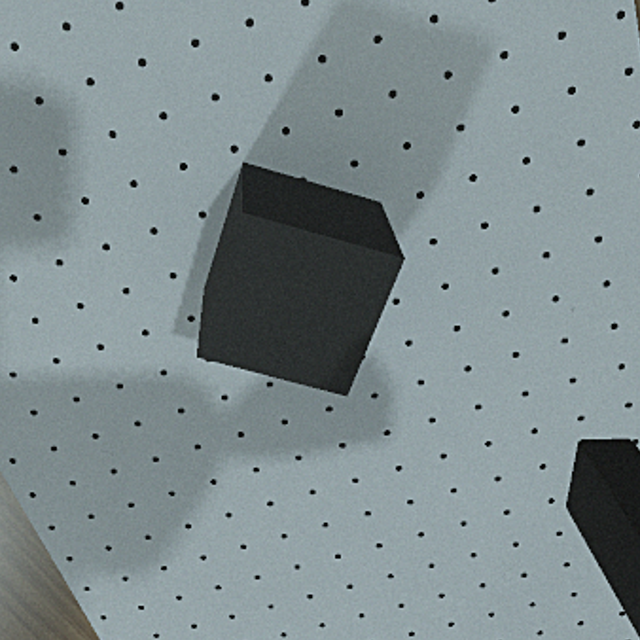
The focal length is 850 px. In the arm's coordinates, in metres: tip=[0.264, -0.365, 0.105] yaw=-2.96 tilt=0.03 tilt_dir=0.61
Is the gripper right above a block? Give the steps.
Block: at (298, 281)
Spot straight below the gripper: (229, 188)
Offset right in the picture ~ 0.016 m
Offset up in the picture ~ -0.009 m
Picture right, in the arm's axes = (cos(yaw), sin(yaw)) = (cos(-2.96), sin(-2.96)) = (-0.984, -0.181)
Picture up, in the arm's axes = (-sin(yaw), cos(yaw)) = (0.181, -0.984)
Move = offset right * picture right + offset up * picture up = 0.016 * (-0.984, -0.181) + (-0.009) * (0.181, -0.984) = (-0.017, 0.006) m
Target = tip + move = (0.264, -0.365) + (-0.017, 0.006) = (0.247, -0.359) m
Length of the move = sqrt((-0.017)**2 + 0.006**2) = 0.018 m
Lined up (within 0.02 m)? 0.018 < 0.02, so yes
